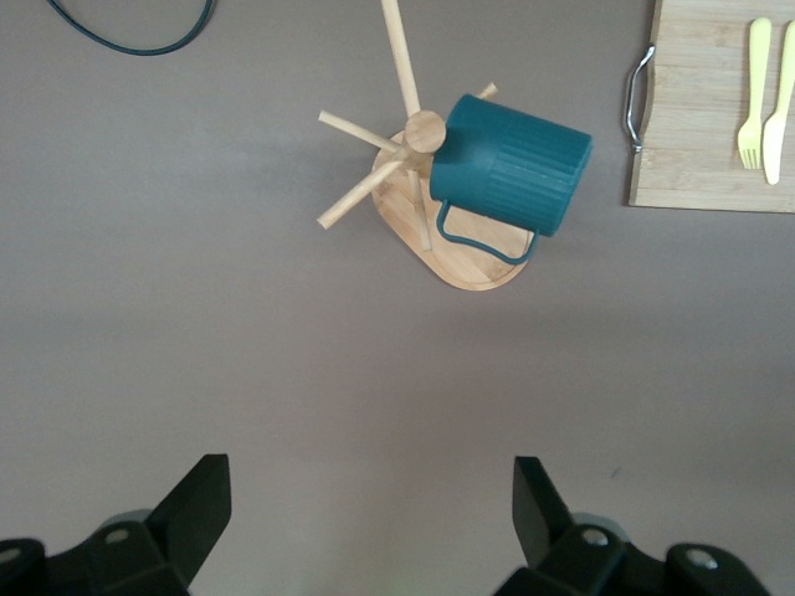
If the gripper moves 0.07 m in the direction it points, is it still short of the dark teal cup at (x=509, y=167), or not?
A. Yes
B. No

A. Yes

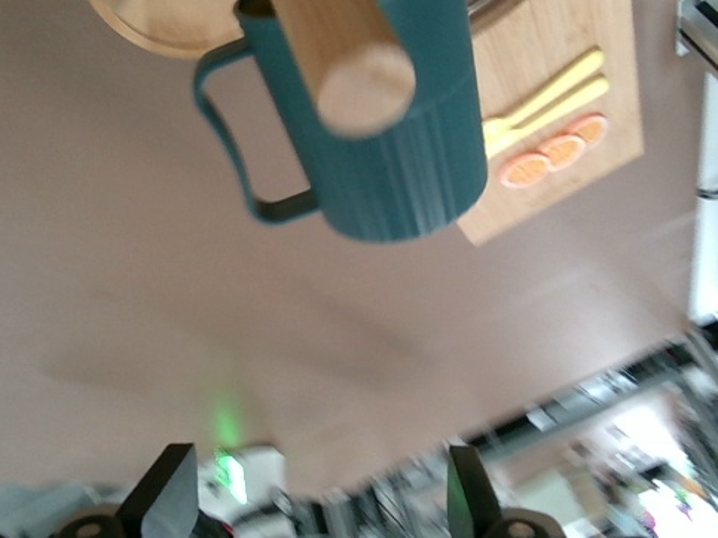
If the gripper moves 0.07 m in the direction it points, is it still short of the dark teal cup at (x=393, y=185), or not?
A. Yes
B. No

B. No

